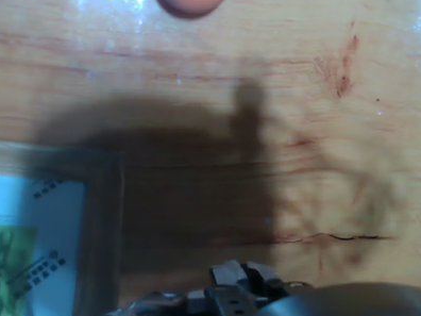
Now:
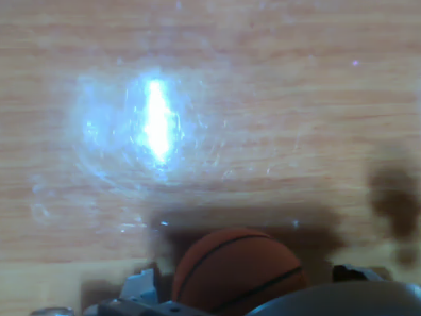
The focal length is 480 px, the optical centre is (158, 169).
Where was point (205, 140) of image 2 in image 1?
out of view
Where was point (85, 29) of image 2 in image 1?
out of view
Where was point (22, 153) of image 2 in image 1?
out of view
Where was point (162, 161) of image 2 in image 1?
out of view
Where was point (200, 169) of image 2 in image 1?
out of view
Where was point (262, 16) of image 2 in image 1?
out of view
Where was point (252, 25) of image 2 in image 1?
out of view
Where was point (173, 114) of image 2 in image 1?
out of view
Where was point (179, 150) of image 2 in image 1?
out of view
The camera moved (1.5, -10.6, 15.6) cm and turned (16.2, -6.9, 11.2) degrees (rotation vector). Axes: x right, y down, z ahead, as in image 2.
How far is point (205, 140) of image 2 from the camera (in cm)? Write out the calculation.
Same point in image 1: out of view, so can't triangulate
Depth by eye ≈ 24.5 cm
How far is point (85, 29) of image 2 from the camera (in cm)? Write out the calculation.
Same point in image 1: out of view, so can't triangulate
Depth by eye ≈ 24.6 cm
